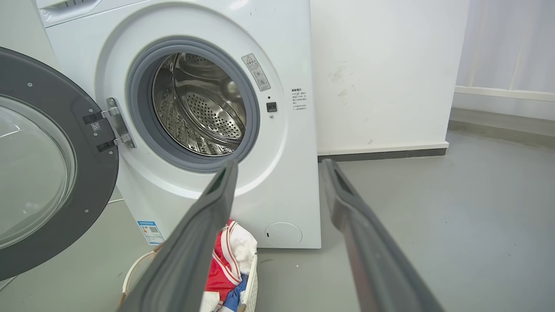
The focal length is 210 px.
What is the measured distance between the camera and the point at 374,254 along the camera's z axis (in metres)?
0.06

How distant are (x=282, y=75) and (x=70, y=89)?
0.47 m

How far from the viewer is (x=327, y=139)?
114.1 centimetres

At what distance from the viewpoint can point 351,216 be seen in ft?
0.24

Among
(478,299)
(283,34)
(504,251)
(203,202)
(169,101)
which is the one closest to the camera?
(203,202)

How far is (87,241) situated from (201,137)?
0.65m

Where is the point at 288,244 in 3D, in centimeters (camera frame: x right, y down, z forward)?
(4.2, 28.8, 67.0)

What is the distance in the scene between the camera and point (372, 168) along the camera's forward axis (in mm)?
1083

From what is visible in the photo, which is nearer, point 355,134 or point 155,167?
point 155,167

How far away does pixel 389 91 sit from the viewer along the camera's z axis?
3.242 feet

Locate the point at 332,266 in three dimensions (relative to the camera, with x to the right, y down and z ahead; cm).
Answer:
(17.2, 34.1, 63.6)

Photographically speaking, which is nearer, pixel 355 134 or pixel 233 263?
pixel 233 263

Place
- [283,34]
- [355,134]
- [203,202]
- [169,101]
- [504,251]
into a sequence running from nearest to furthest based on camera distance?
1. [203,202]
2. [283,34]
3. [504,251]
4. [169,101]
5. [355,134]

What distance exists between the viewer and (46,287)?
68.9 centimetres

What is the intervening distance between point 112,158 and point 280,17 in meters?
0.53

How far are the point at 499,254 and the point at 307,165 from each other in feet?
2.07

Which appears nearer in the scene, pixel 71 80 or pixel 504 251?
pixel 71 80

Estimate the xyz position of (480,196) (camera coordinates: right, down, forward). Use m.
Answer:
(0.793, 0.167, 0.796)

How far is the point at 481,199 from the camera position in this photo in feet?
2.56

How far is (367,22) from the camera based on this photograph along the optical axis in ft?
2.89

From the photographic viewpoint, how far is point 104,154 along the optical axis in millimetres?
528

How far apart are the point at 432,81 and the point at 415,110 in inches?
5.47

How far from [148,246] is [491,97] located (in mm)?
1981
